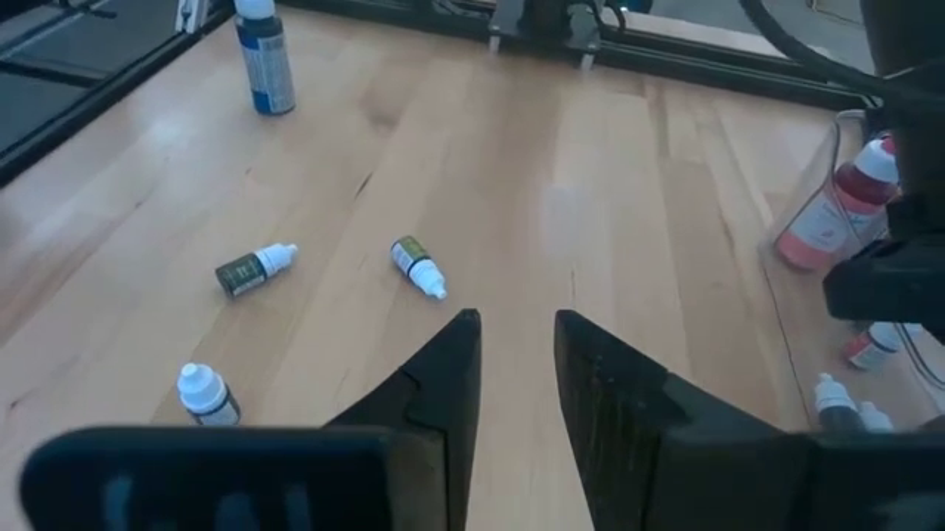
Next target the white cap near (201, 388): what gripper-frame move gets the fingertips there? 12.7 centimeters left, 6.6 centimeters down, 7.7 centimeters forward.
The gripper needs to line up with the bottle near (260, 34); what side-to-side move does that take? 17.1 centimeters left.
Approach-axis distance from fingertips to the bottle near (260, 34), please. 30.3 centimeters.
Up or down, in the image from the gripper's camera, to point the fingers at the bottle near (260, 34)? Up.
